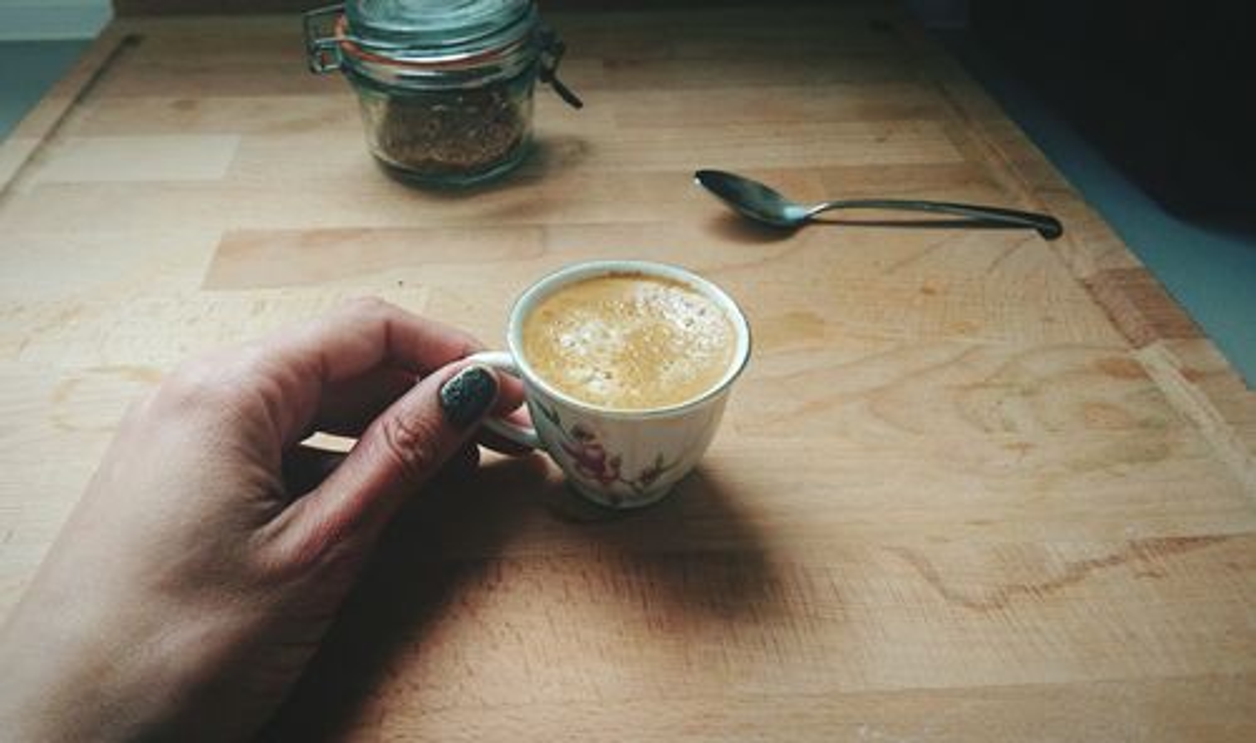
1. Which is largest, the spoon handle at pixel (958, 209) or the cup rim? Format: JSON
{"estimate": "spoon handle"}
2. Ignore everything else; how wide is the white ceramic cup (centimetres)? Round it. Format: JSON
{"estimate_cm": 6}
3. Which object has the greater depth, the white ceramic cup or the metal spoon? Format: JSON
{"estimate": "metal spoon"}
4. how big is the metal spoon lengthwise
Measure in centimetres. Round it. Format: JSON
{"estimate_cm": 14}
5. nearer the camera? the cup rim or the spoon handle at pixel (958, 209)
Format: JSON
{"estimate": "cup rim"}
